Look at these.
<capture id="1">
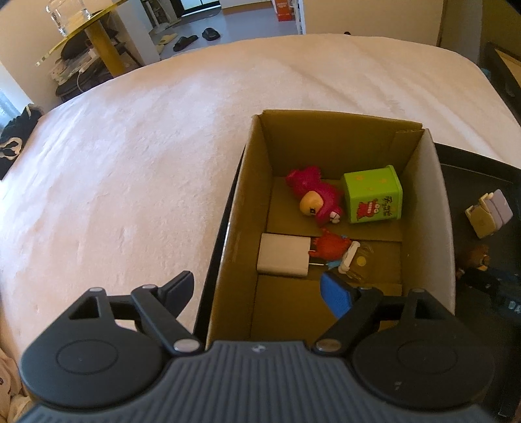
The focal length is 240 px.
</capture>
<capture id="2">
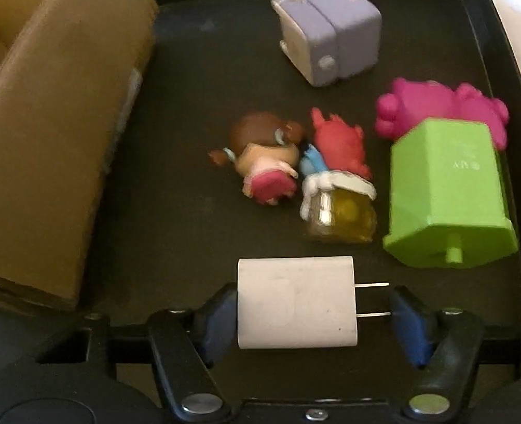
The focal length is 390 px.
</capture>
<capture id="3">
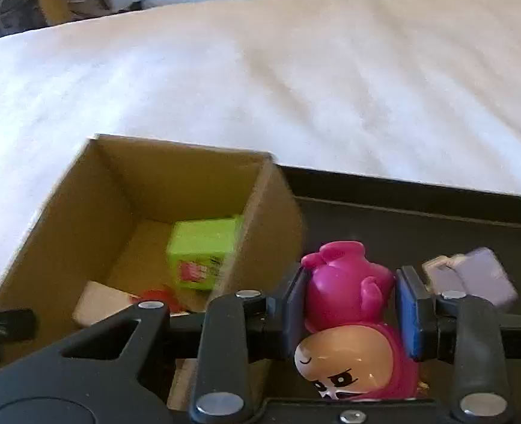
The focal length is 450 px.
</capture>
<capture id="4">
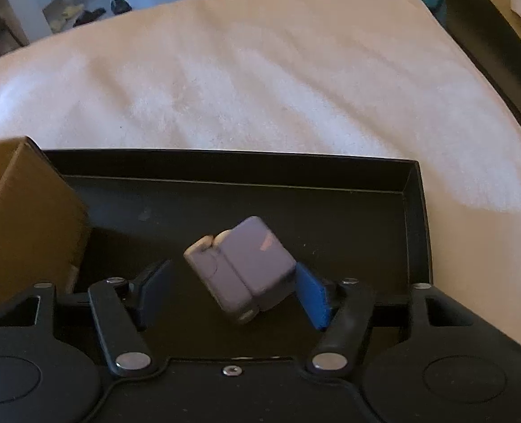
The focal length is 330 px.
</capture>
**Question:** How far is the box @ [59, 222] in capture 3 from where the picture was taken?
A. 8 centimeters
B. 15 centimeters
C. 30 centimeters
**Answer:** C. 30 centimeters

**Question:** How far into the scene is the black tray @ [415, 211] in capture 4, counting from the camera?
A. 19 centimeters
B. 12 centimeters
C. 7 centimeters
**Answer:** A. 19 centimeters

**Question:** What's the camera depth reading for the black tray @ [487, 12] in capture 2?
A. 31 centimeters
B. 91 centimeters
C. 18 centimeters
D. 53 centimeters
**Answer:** C. 18 centimeters

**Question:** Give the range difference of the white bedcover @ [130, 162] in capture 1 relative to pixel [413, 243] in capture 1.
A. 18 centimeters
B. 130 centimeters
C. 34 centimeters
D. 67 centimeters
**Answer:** A. 18 centimeters

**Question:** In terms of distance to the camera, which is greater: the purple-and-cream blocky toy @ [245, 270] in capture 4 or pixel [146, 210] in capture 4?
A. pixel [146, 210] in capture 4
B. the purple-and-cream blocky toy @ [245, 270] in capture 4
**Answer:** A. pixel [146, 210] in capture 4

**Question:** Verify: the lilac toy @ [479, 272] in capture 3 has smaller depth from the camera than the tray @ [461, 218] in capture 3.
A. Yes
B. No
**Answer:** A. Yes

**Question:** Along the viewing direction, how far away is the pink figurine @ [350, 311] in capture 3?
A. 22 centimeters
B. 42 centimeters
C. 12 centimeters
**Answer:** C. 12 centimeters

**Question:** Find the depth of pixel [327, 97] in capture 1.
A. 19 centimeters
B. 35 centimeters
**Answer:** B. 35 centimeters

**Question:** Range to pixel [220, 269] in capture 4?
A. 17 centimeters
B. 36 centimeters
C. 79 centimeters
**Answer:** A. 17 centimeters

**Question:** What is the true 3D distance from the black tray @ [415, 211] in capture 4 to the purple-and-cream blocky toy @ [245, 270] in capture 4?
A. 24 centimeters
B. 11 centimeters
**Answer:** B. 11 centimeters

